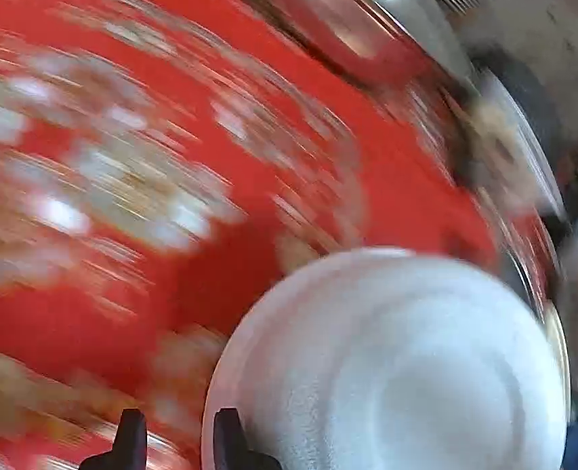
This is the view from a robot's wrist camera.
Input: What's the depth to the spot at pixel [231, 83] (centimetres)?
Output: 23.9 centimetres
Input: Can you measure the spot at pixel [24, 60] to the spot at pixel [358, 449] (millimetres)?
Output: 214 millimetres
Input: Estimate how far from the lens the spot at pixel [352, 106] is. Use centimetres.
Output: 32.7 centimetres
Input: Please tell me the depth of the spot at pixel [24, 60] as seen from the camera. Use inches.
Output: 6.1 inches
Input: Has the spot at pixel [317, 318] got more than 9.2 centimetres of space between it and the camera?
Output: yes
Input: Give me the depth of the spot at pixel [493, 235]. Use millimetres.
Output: 457 millimetres
